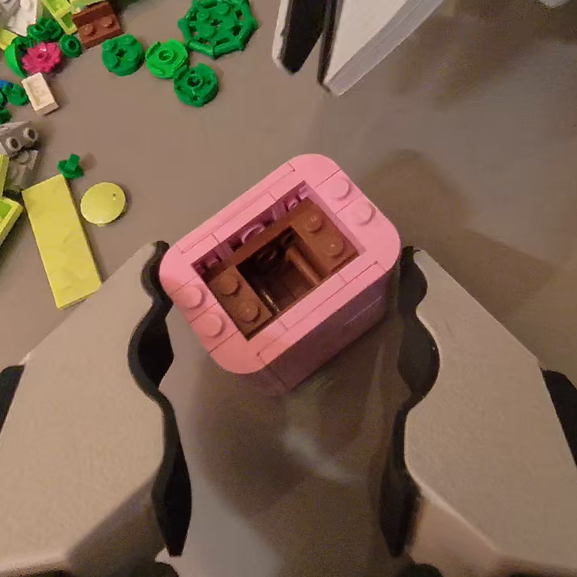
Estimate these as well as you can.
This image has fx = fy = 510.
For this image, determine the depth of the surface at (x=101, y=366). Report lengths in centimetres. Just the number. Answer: 9.2
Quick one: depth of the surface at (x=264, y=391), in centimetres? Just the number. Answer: 14.7
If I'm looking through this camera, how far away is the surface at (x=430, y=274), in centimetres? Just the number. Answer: 11.9
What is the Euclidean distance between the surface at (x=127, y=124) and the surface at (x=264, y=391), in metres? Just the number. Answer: 0.114
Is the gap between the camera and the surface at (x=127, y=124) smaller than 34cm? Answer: Yes.
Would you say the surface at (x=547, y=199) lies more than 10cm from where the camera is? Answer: Yes.
